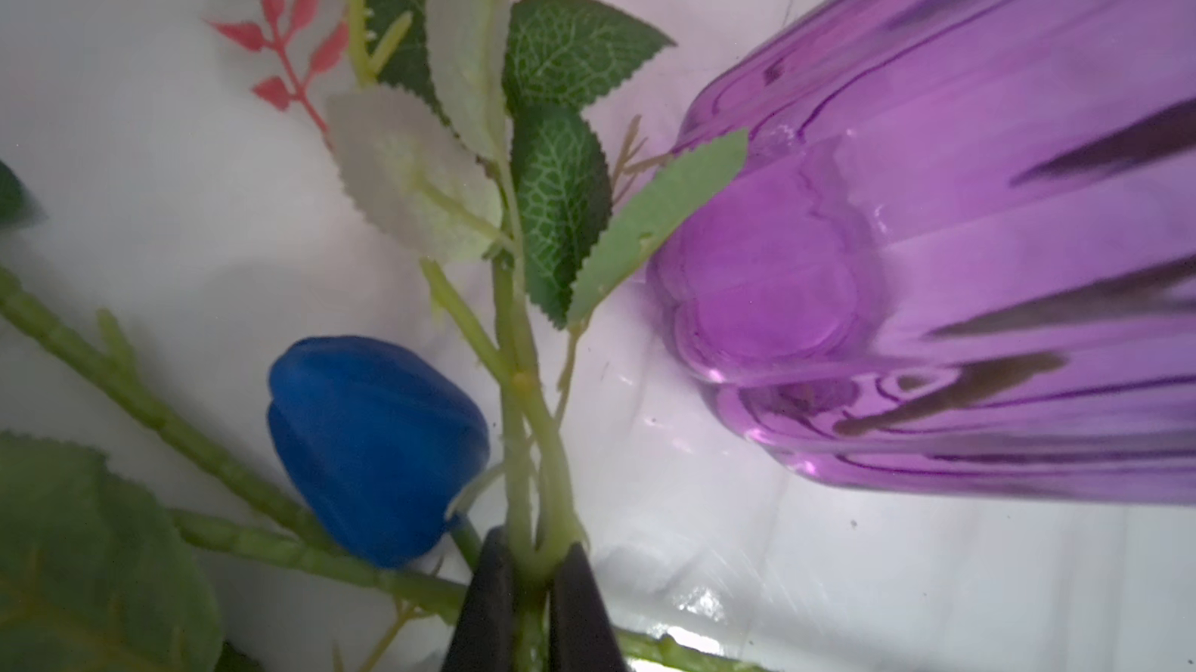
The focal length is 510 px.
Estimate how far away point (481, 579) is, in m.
0.079
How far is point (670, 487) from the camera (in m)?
0.130
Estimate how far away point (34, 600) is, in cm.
7.1
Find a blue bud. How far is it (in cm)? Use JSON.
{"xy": [379, 432], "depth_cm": 8.5}
